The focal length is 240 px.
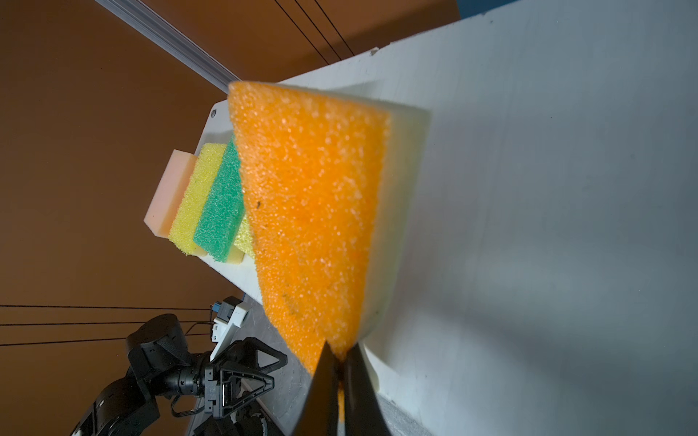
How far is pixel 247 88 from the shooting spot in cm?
8.4

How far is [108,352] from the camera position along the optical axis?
0.609m

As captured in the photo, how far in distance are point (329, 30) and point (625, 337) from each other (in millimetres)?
531

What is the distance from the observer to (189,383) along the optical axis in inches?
15.37

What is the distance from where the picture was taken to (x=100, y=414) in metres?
0.349

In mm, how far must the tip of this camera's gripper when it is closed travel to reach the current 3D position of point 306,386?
557

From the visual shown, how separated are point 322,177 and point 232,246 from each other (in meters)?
0.171

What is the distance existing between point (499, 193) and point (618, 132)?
0.042 m

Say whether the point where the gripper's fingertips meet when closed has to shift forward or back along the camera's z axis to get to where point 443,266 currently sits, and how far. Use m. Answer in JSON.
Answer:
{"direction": "forward", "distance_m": 0.021}

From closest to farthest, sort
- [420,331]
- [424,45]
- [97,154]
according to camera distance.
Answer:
[420,331] < [424,45] < [97,154]

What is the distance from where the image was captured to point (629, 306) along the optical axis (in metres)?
0.078

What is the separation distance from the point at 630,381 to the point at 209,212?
0.276m

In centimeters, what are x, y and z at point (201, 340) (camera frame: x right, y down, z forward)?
(-43.8, 38.2, 77.4)

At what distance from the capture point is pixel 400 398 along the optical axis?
11.0cm

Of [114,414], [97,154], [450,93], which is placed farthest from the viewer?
[97,154]

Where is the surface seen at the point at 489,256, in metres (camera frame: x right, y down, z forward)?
(0.064, 0.018, 0.105)

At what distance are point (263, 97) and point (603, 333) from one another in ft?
0.430

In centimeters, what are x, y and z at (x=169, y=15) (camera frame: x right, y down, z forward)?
(-38.7, -41.6, 55.5)

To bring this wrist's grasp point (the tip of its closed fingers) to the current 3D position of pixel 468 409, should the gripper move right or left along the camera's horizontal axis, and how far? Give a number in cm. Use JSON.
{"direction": "right", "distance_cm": 5.1}

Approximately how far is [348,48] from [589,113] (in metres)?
0.476

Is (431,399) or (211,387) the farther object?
(211,387)

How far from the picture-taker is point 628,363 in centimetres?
7.5

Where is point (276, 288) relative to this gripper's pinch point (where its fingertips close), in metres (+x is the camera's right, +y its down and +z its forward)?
(-0.028, -0.017, 0.017)

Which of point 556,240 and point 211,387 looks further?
point 211,387

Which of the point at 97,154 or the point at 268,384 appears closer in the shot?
the point at 268,384

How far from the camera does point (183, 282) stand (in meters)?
0.713

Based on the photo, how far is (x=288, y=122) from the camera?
0.236 feet
